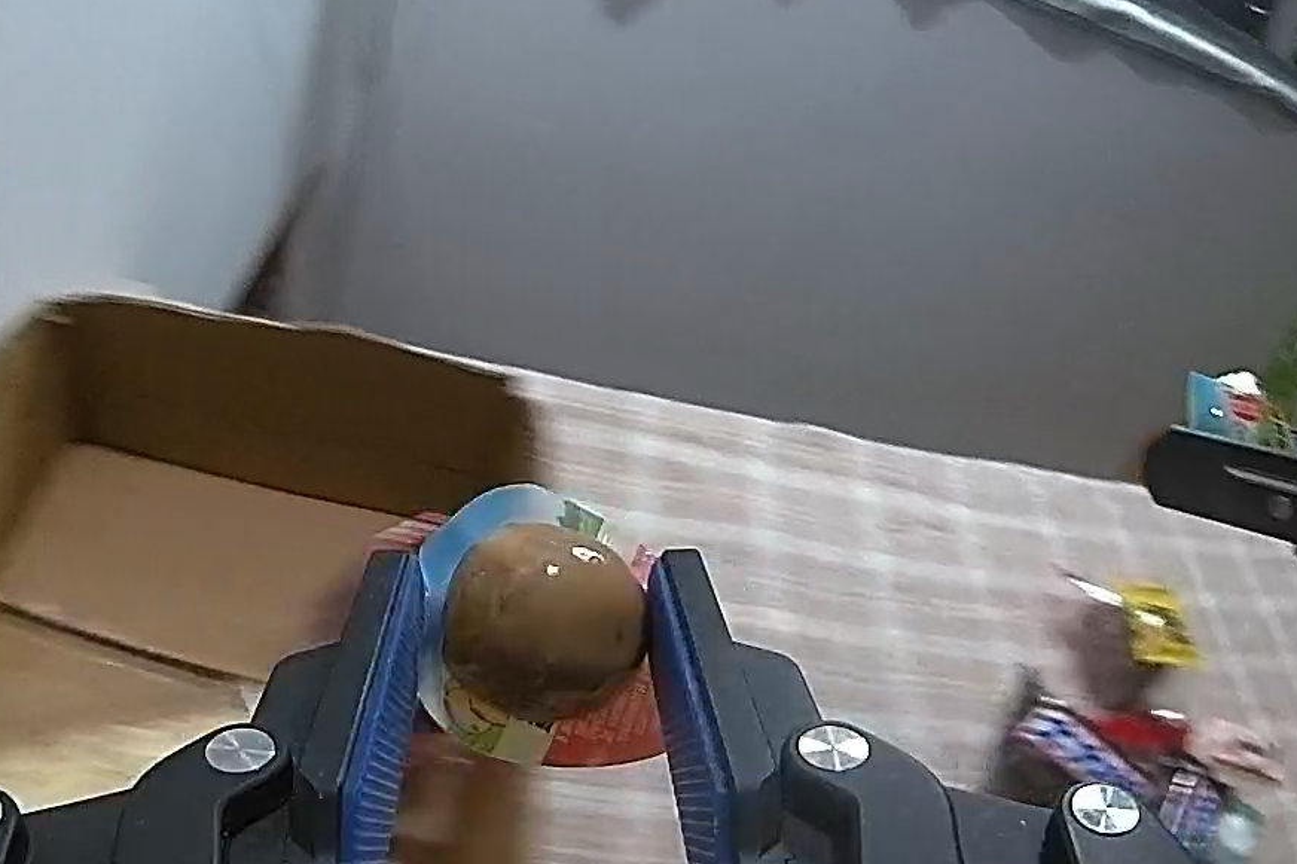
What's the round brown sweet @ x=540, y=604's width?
Just about 0.026 m.
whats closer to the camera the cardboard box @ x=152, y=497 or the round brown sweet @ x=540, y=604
Looks like the round brown sweet.
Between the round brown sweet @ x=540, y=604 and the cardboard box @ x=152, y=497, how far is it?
That's roughly 0.212 m.
